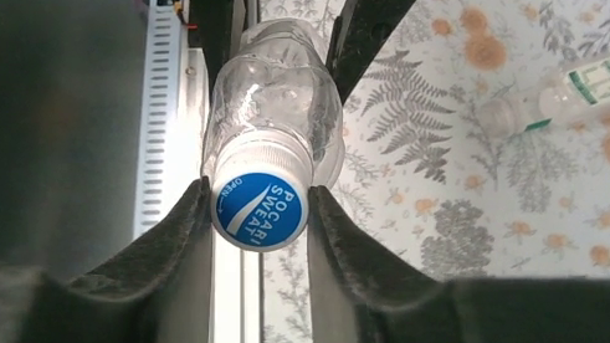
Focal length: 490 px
Width-wise, the cap at (262, 169) comes in at 2.6 centimeters.
The range from the camera to the cap at (262, 169) is 13.4 centimeters.
